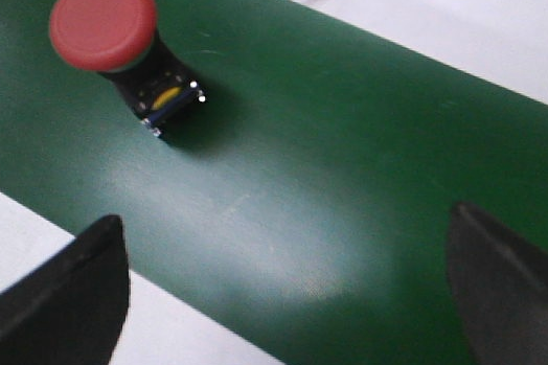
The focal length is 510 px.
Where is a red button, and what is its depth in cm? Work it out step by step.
Position in the image: (104, 16)
Endpoints: (50, 21), (155, 21)
Span in the image = 155 − 50 = 105 px
Real span ≈ 3.3 cm
Depth = focal length × real span / span in the image = 510 × 3.3 / 105 = 16.0 cm
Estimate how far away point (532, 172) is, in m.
0.222
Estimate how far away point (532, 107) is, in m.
0.231
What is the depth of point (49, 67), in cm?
25.6
